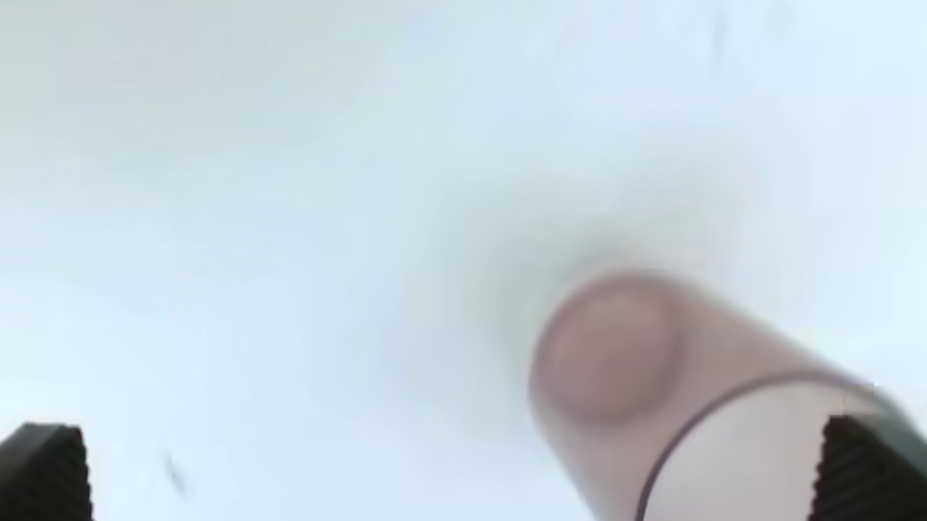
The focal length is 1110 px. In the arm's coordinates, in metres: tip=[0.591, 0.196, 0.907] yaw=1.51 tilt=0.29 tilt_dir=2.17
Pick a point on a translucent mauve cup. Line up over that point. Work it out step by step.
Translucent mauve cup: pixel (681, 410)
Where the gripper would land: (273, 153)
Gap right in the picture: about 0.078 m
Gap up in the picture: about -0.045 m
Picture right, in the arm's axes = (cos(yaw), sin(yaw)) = (cos(1.51), sin(1.51)) = (0.061, 0.998)
Picture up, in the arm's axes = (-sin(yaw), cos(yaw)) = (-0.998, 0.061)
Move = gap right * picture right + gap up * picture up = 0.078 * (0.061, 0.998) + (-0.045) * (-0.998, 0.061) = (0.050, 0.075) m
Target = tip + move = (0.591, 0.196) + (0.050, 0.075) = (0.641, 0.271) m
Distance to move = sqrt(0.050^2 + 0.075^2) = 0.090 m
Already lined up (within 0.02 m)? 0.090 >= 0.02, so no
